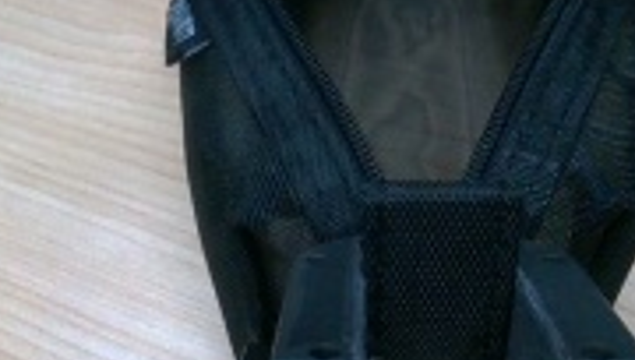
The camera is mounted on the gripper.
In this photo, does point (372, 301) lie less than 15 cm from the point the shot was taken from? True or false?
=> true
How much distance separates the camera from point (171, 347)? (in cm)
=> 16.5 cm
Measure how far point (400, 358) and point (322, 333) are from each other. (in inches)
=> 0.7 in
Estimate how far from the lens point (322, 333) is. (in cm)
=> 7.7 cm
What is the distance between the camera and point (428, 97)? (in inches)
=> 9.1 in
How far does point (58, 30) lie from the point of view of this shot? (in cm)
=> 27.1 cm
